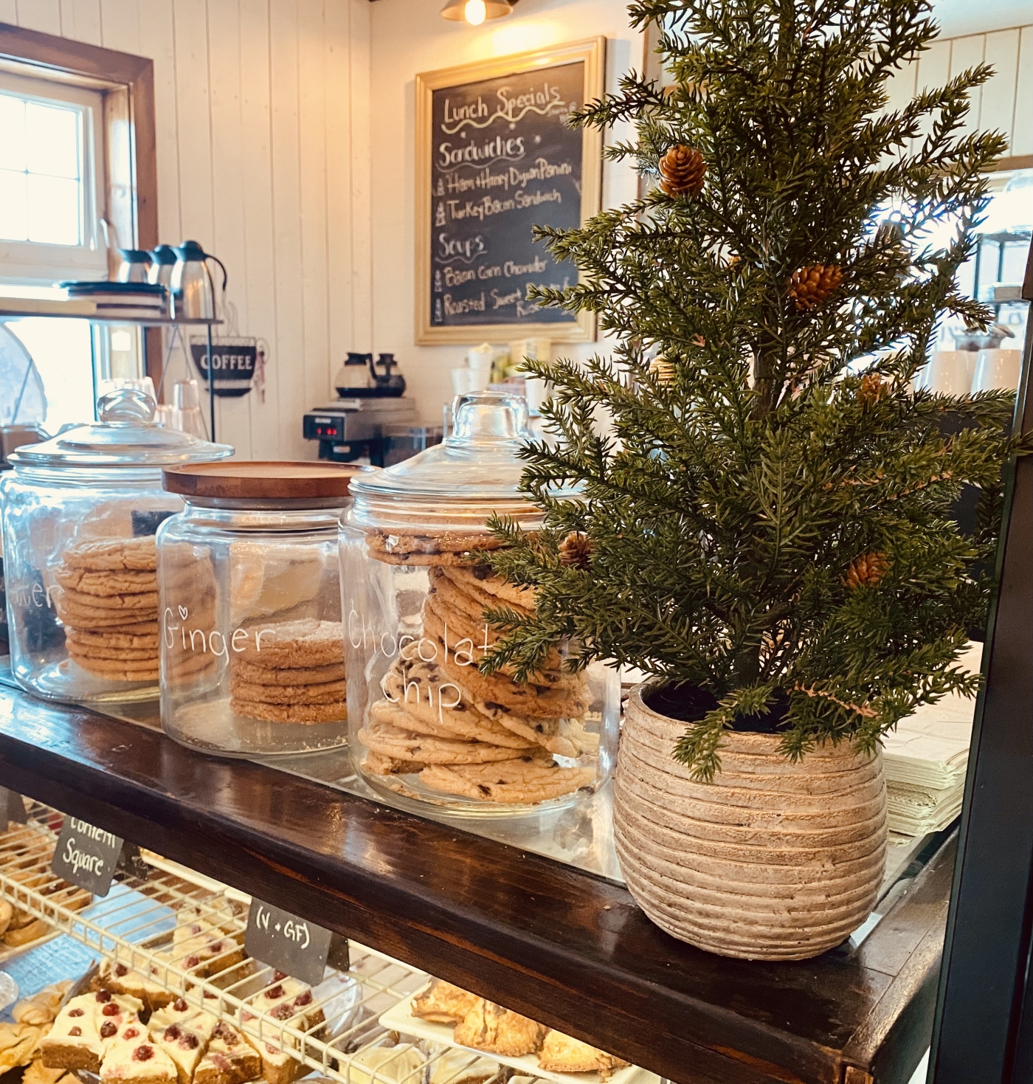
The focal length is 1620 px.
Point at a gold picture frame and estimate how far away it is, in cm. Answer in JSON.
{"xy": [426, 175], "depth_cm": 496.2}
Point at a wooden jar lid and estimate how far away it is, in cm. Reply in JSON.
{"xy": [261, 480], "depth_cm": 144.9}
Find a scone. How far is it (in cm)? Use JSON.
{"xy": [499, 1031], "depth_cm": 140.2}
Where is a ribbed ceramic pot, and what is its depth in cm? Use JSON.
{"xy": [748, 839], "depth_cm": 106.2}
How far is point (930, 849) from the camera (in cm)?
126.8
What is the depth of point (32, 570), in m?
1.69
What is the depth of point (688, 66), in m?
1.06
